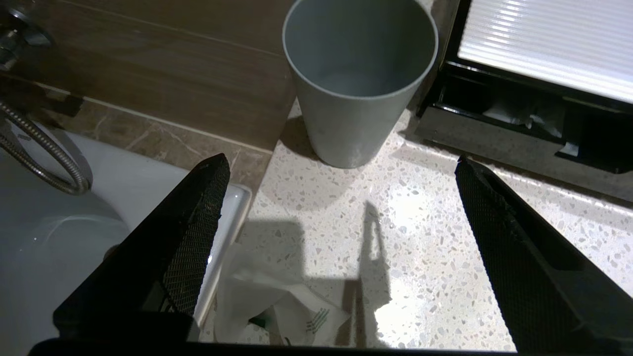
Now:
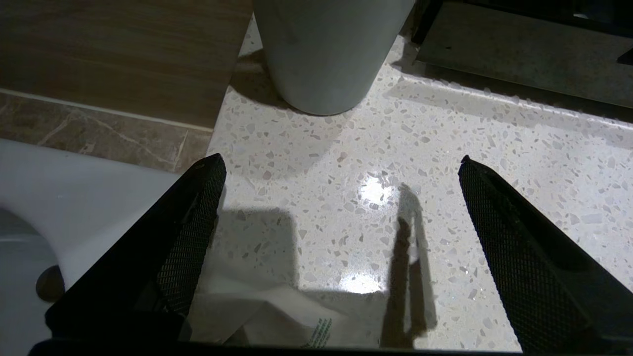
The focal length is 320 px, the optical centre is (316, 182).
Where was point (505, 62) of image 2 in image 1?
[478, 144]
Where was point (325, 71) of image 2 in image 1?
[342, 148]
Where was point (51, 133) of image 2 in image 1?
[136, 140]
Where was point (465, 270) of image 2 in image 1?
[430, 291]
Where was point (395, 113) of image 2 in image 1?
[395, 170]
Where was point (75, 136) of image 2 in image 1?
[153, 144]
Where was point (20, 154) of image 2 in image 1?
[114, 156]
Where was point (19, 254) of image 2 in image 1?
[92, 231]
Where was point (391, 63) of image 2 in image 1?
[398, 131]
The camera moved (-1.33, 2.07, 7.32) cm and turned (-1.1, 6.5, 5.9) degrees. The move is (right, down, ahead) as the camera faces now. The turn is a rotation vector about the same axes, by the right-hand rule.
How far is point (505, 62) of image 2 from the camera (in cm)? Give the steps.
Match in image 1: (478, 144)
Lens distortion: small
Without the rotation = (478, 144) rotated by (1.1, -6.5, -5.9) degrees = (430, 126)
Shift in x = 430 - 505 = -75 px
Pixels from centre = 430 - 316 = 114 px
Depth = (focal length * move right - pixels from centre * move ahead) / shift = (320 * (-1.33) - 114 * 7.32) / (-75) = (-425.6 - 834.48) / (-75) = -1260.08 / (-75) = 16.8 cm
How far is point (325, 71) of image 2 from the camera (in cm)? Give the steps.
Match in image 1: (342, 148)
Lens distortion: small
Without the rotation = (342, 148) rotated by (1.1, -6.5, -5.9) degrees = (302, 141)
Shift in y = 141 - 71 = 70 px
Pixels from centre = 141 - 182 = -41 px
Depth = (focal length * move down - pixels from centre * move ahead) / shift = (320 * 2.07 - (-41) * 7.32) / 70 = (662.4 - (-300.12)) / 70 = 962.52 / 70 = 13.8 cm
